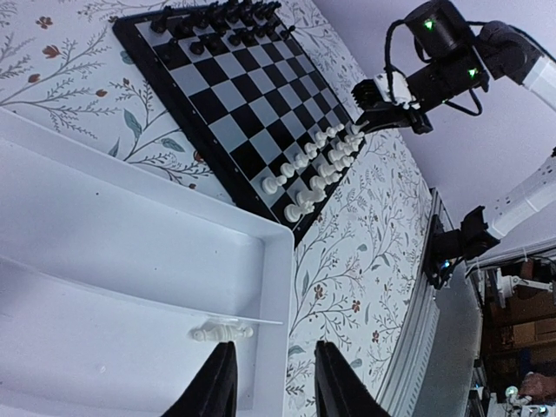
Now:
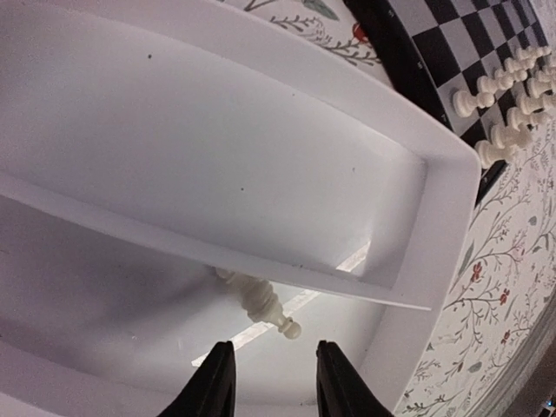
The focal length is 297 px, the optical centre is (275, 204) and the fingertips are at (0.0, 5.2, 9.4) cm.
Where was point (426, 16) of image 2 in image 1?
[239, 135]
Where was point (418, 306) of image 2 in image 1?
[275, 321]
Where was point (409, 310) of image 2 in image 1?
[272, 326]
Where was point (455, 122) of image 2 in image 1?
[266, 199]
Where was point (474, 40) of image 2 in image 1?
[277, 140]
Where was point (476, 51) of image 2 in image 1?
[279, 147]
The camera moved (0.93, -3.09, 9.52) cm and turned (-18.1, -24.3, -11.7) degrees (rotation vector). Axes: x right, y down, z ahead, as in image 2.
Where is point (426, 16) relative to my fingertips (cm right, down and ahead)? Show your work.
In image 1: (239, 135)
Lens distortion: too large to triangulate
Estimated depth ~ 13.3 cm
Right of the camera ~ 8.7 cm
Down from the camera ~ -10.8 cm
Offset = (right, down, depth) - fingertips = (8.7, -10.8, 13.3) - (0.0, 5.2, 9.4) = (8.7, -16.0, 3.9) cm
Would the fingertips close on that exact spot? no
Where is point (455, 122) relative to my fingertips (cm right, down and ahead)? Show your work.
In image 1: (266, 199)
Lens distortion: too large to triangulate
Estimated depth ~ 14.3 cm
Right of the camera ~ 10.2 cm
Down from the camera ~ -4.6 cm
Offset = (right, down, depth) - fingertips = (10.2, -4.6, 14.3) - (0.0, 5.2, 9.4) = (10.2, -9.8, 4.9) cm
Would the fingertips close on that exact spot? no
